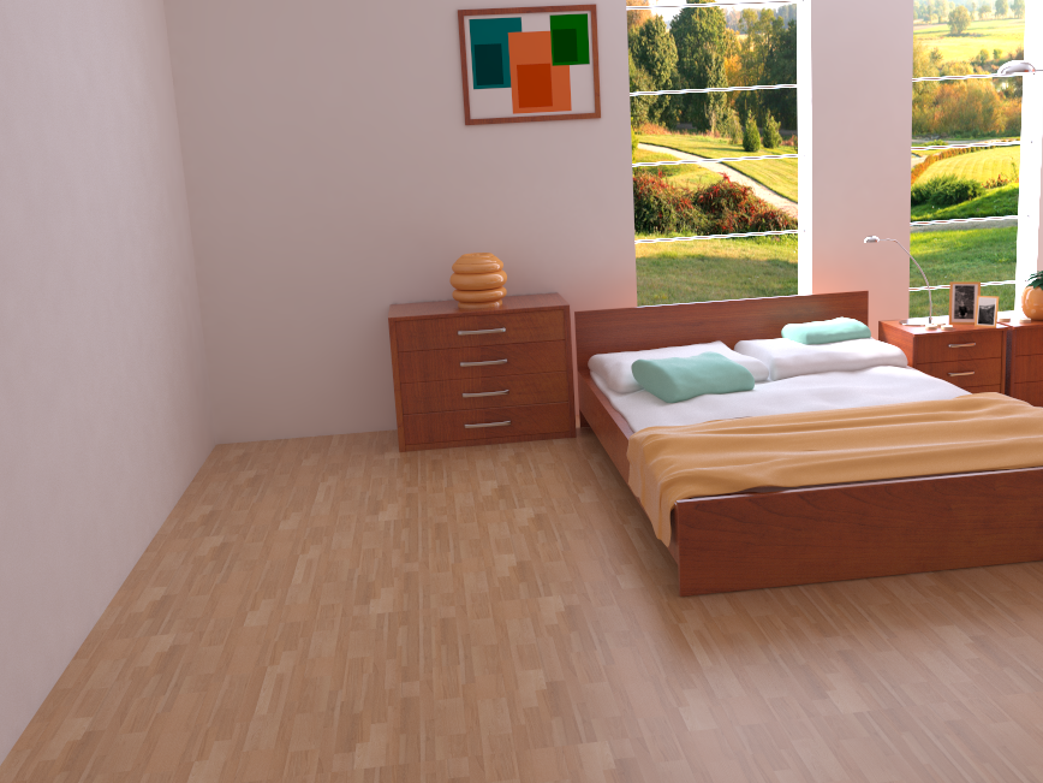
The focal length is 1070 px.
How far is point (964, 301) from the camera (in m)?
4.842
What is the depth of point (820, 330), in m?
4.829
